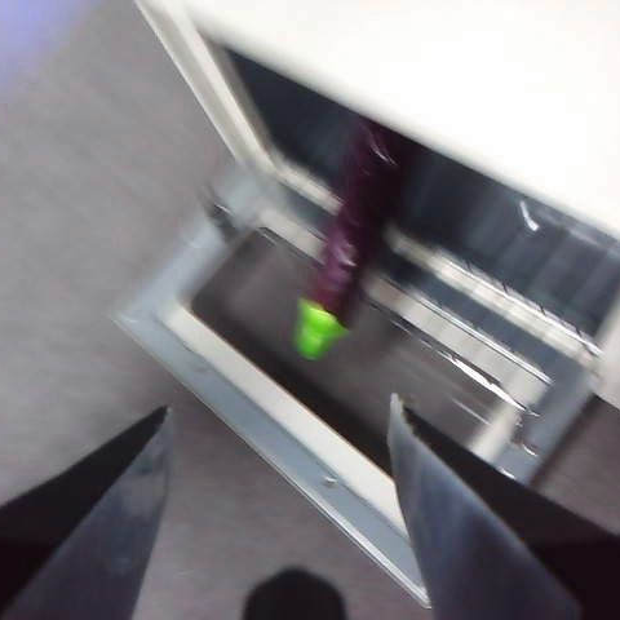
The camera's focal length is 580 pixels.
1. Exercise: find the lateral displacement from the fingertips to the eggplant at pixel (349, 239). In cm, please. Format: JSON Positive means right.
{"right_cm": 4}
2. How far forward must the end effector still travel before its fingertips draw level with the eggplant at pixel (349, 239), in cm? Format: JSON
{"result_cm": 22}
